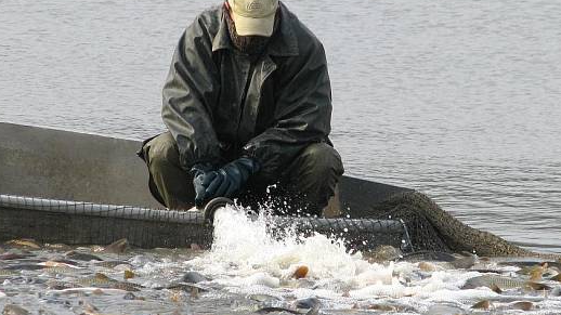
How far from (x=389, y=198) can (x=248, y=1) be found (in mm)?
1907

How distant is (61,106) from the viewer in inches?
1161

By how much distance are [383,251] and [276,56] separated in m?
1.30

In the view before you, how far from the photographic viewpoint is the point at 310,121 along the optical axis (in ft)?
52.9

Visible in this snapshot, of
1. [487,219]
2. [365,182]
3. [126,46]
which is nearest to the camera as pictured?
[365,182]

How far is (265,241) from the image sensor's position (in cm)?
1477

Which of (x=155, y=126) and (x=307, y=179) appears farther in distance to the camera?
(x=155, y=126)

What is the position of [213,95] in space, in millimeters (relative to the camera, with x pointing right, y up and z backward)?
(-360, 334, -16015)

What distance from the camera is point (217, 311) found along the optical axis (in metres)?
13.0

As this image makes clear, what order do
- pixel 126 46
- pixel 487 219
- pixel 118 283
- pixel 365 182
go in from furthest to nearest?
pixel 126 46, pixel 487 219, pixel 365 182, pixel 118 283

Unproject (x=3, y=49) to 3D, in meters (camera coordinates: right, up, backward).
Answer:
(-3.45, 1.35, -36.90)

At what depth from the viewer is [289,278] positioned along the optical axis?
14265mm

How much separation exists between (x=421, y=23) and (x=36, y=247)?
1004 inches

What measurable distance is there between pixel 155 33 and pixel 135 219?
78.5 feet

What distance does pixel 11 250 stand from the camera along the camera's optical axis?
612 inches

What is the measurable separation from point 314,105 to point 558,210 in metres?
5.45

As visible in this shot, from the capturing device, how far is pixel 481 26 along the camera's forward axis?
134 feet

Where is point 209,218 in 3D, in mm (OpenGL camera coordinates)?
(-361, -309, -15085)

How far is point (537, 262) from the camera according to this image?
1577cm

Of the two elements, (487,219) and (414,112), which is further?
(414,112)

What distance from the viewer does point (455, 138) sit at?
26.9 metres

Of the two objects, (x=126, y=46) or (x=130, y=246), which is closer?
(x=130, y=246)

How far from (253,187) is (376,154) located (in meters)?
8.95
